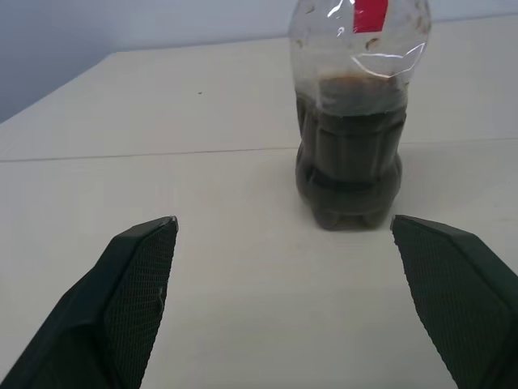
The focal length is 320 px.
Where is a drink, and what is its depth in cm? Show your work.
Position in the image: (348, 158)
Opposite edges: (299, 151), (397, 153)
Span in the image = √((397 − 299)² + (153 − 151)²) = 98 px
Actual span ≈ 5.6 cm
Depth = focal length × actual span ÷ span in the image = 320 × 5.6 ÷ 98 = 18.3 cm
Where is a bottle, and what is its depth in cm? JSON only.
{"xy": [358, 49], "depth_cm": 14.6}
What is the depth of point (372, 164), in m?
0.175
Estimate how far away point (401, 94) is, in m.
0.153
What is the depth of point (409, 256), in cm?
9.1
